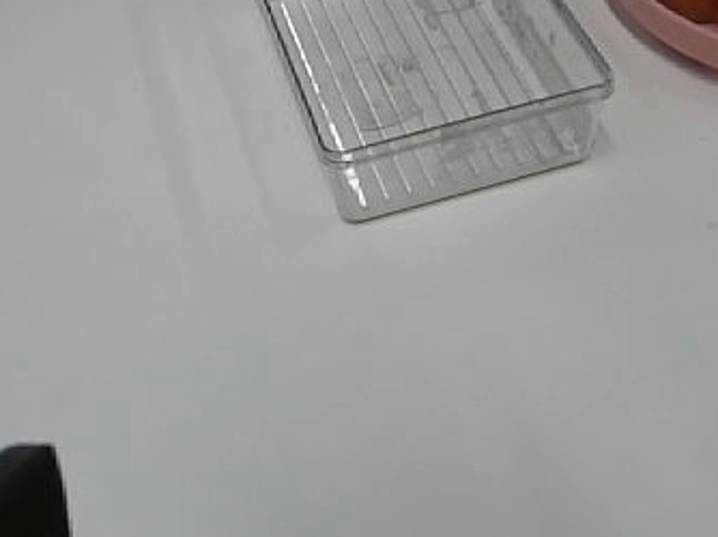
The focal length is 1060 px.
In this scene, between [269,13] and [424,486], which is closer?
[424,486]

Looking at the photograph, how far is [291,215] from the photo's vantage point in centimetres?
48.2

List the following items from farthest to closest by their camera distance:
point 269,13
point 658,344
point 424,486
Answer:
point 269,13 → point 658,344 → point 424,486

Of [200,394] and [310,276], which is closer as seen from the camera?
[200,394]

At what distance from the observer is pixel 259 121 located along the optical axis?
0.523 meters

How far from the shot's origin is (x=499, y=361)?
0.424 metres

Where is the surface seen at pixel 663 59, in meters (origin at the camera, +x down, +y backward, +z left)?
(-0.106, -0.530, -0.154)

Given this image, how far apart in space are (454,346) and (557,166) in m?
0.112

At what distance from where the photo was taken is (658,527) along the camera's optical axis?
376 millimetres

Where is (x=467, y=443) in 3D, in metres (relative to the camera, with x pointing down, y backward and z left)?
(0.066, -0.403, -0.041)

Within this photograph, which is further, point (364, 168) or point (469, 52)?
point (469, 52)

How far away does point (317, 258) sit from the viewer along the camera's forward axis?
1.525 ft

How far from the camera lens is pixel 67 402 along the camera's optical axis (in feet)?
1.406

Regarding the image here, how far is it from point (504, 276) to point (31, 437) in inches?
7.90

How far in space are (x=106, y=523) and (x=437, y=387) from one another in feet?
0.436

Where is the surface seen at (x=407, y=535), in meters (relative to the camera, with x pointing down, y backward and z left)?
(0.095, -0.381, -0.017)

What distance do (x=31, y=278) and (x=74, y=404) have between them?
0.237 ft

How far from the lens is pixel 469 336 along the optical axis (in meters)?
0.434

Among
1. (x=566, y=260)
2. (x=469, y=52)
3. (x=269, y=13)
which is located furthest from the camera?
(x=469, y=52)

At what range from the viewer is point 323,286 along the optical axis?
45.5cm

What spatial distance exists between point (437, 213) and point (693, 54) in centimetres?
15.7

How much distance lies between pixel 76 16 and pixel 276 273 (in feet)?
0.730

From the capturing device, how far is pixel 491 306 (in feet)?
1.450
